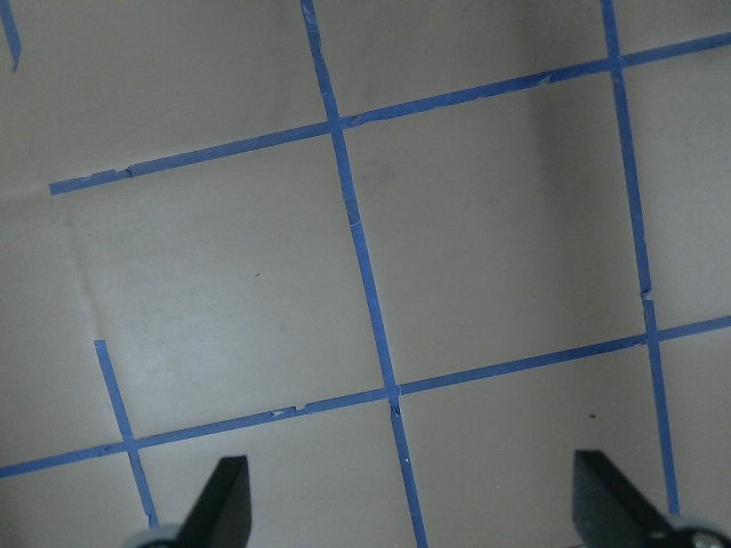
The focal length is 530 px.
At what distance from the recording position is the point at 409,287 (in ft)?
1.537

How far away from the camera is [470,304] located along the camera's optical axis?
471 millimetres

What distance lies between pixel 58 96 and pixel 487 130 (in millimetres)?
359

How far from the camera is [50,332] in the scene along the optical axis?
47.3cm

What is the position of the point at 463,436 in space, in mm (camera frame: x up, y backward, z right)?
(-150, -491, 88)

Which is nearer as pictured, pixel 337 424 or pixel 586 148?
pixel 586 148

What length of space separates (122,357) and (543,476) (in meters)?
0.402

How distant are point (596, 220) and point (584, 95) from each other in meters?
0.106

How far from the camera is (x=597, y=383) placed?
1.584ft

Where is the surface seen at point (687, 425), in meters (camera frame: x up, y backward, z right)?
(-0.140, -0.490, 0.295)

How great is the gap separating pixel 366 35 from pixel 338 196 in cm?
13.3

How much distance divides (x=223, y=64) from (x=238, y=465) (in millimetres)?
382

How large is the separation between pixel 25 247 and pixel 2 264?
0.087 feet

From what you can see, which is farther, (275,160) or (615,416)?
(615,416)

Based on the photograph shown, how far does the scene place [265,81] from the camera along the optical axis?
17.34 inches

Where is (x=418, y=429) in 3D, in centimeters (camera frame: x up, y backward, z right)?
(-14.4, -49.0, 4.7)

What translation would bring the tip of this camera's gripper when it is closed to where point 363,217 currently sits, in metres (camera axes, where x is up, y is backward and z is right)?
(0.107, -0.298, -0.015)

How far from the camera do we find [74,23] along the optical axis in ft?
1.419

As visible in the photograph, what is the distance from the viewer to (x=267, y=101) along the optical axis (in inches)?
17.44

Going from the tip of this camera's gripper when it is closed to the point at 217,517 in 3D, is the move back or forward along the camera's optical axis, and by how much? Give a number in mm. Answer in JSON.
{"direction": "back", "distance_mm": 44}

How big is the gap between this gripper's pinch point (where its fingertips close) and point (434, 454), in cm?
35.5

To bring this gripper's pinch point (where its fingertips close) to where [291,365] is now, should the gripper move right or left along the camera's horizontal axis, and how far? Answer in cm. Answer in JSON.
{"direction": "left", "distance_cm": 8.0}

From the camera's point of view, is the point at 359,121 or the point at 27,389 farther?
the point at 27,389

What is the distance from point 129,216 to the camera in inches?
18.02

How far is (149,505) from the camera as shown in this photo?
1.640 feet
